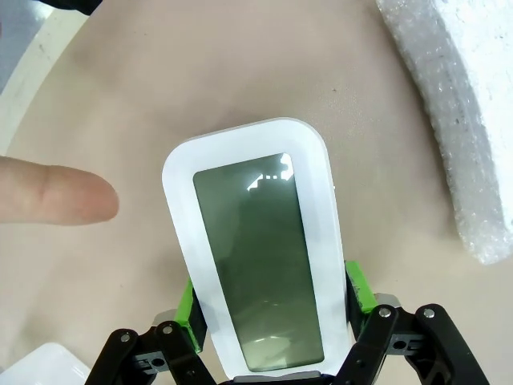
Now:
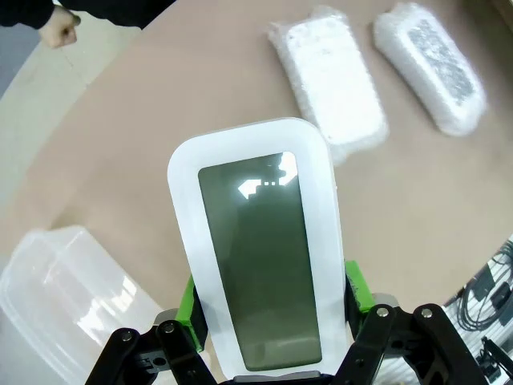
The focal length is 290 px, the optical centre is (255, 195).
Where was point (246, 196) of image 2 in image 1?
moved
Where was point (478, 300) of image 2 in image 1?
out of view
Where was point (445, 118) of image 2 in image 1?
out of view
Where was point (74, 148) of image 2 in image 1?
[18, 228]
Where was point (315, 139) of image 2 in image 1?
moved
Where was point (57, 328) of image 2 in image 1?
out of view
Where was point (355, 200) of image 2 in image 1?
[490, 291]
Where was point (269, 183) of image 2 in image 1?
moved
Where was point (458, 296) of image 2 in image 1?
out of view
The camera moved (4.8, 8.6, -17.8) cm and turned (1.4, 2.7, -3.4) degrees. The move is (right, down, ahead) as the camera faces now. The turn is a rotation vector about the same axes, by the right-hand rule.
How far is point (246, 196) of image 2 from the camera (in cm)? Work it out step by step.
In image 1: it moved, so can't triangulate
Depth ≈ 11.3 cm
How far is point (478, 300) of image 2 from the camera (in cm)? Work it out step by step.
In image 1: out of view, so can't triangulate
Depth ≈ 52.5 cm
